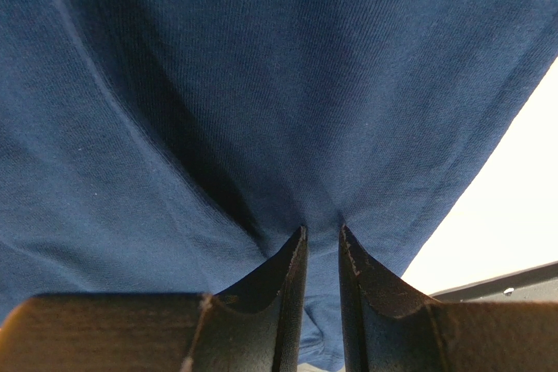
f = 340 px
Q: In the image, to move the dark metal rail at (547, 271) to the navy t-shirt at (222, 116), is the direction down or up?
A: up
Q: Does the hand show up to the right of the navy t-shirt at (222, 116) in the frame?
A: yep
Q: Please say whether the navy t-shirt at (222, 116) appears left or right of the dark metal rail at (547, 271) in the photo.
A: left
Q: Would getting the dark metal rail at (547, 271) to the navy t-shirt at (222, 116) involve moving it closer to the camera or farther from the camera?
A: closer
